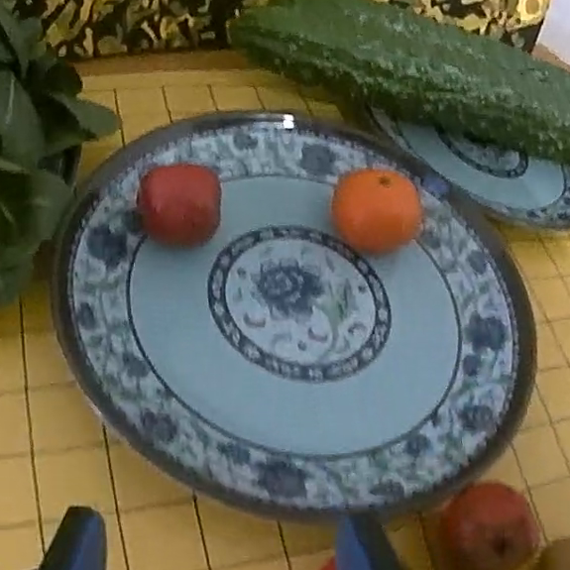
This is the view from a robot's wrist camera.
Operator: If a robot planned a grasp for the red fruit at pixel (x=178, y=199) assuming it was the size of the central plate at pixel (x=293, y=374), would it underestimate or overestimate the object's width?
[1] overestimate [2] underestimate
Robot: 1
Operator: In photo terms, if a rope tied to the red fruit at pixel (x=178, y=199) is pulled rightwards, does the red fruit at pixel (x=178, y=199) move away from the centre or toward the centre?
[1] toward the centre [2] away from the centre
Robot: 1
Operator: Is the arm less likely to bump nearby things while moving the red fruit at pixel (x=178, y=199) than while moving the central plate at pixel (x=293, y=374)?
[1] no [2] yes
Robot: 2
